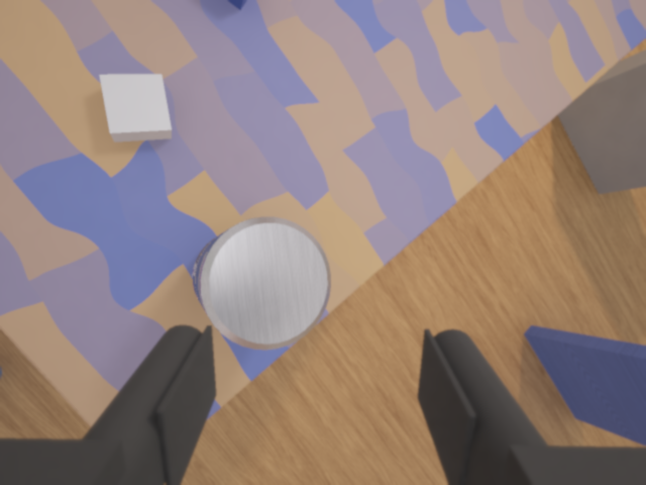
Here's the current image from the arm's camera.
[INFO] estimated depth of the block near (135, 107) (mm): 271
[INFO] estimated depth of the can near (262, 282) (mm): 208
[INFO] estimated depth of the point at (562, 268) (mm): 1466
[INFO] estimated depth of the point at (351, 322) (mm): 1139
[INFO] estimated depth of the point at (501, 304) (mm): 1348
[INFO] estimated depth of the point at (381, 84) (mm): 369
